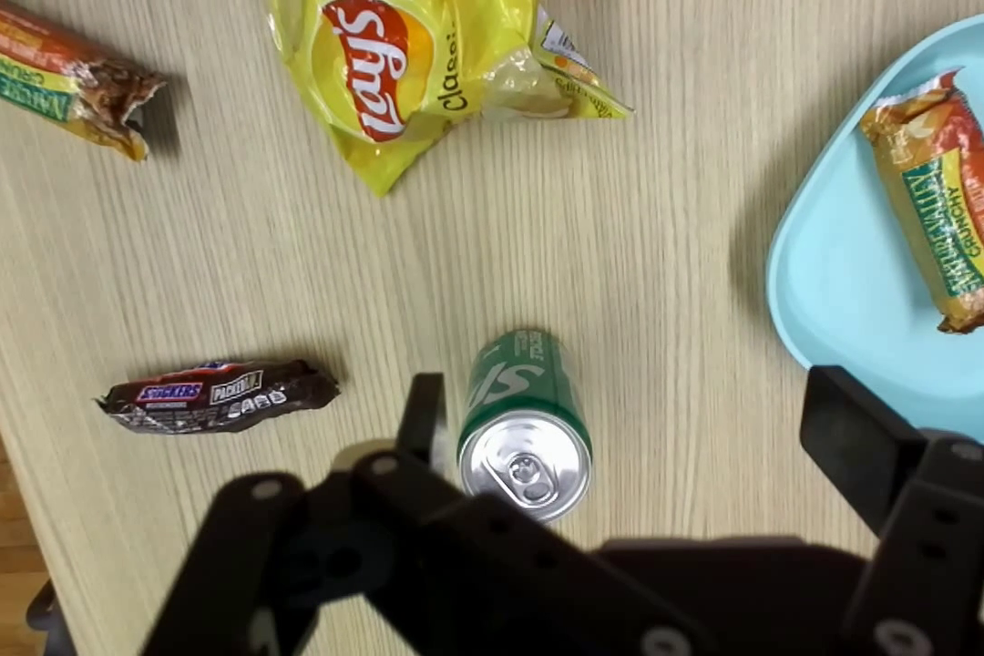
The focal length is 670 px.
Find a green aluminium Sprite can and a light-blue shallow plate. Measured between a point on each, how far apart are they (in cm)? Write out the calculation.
Green aluminium Sprite can: pixel (524, 447), depth ≈ 26.7 cm
Light-blue shallow plate: pixel (981, 384), depth ≈ 35.2 cm
Gap in the image plane ≈ 24.6 cm
Depth gap = 35.2 - 26.7 = 8.5 cm
Total distance = √(gap in the image plane² + depth gap²) = √(24.6² + 8.5²) = 26.0 cm
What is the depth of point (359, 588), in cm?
10.9
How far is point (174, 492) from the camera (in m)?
0.400
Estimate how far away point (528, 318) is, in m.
0.360
